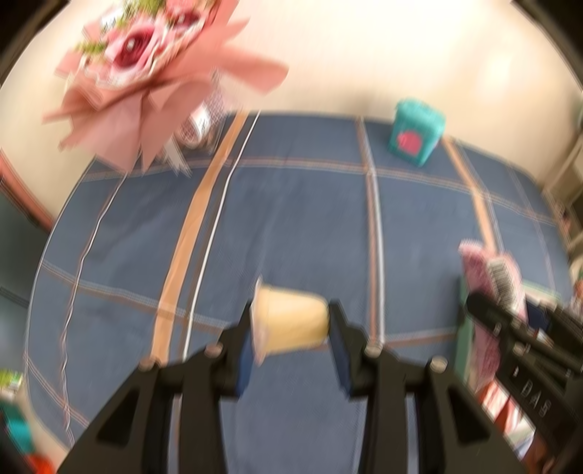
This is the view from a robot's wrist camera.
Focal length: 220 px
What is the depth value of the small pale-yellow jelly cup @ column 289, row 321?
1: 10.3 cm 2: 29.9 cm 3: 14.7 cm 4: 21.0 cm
1
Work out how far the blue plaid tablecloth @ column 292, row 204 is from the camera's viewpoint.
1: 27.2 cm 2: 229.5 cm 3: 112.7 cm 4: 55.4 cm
1
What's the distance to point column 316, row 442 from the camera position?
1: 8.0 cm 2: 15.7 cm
2
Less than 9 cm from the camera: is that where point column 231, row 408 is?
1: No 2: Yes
1
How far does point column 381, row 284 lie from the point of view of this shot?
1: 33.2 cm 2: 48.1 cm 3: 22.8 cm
3
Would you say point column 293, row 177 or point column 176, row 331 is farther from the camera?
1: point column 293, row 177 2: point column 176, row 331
1
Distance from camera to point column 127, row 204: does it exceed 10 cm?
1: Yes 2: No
1
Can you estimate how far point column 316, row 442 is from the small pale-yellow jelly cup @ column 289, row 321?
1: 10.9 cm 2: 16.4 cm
2
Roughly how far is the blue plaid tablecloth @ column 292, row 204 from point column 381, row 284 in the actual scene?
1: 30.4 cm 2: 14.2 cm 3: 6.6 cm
2
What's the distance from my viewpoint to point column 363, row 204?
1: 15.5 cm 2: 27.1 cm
2
